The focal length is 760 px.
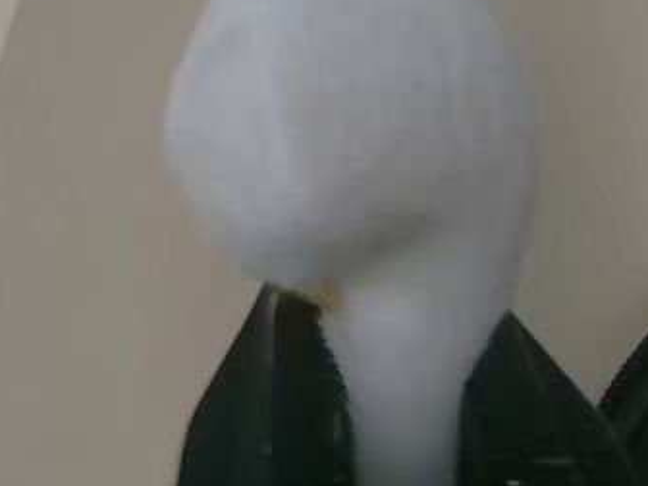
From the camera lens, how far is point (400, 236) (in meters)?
0.063

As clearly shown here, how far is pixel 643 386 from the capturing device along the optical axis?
0.457ft

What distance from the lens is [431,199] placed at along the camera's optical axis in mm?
62

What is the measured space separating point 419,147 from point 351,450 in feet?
0.080

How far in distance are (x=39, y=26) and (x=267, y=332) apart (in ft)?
1.203

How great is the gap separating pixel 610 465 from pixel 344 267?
2.7cm

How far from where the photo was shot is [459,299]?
65mm

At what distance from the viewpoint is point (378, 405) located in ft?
0.207

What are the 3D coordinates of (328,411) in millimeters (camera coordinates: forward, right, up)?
(61, 0, -13)

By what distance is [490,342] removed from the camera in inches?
2.66

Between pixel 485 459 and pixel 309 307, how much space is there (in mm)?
20

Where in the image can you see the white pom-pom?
(351, 118)

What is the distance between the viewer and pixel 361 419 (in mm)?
63

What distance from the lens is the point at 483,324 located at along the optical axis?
6.6cm

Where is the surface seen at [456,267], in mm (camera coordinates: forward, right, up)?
(64, 11, -2)
